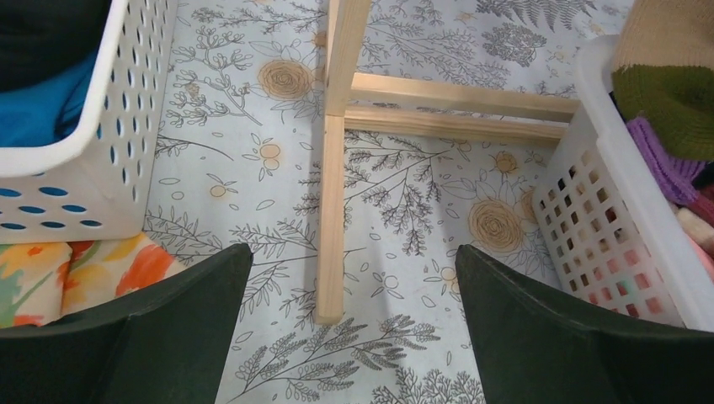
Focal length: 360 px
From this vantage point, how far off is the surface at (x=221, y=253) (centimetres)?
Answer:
Estimated at 12.9 centimetres.
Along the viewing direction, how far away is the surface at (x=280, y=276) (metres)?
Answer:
Estimated at 0.200 metres.
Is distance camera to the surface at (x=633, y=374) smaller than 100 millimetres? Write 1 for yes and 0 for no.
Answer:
1
